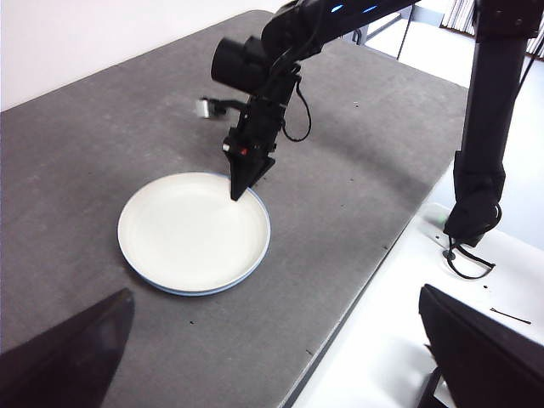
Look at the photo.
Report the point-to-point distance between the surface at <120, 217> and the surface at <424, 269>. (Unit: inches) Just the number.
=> 18.4
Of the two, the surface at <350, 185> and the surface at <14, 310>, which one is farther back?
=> surface at <350, 185>
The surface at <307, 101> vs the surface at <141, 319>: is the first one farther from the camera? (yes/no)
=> Yes.
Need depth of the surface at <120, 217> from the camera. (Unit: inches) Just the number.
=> 22.9
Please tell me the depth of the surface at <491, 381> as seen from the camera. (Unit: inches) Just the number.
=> 3.4
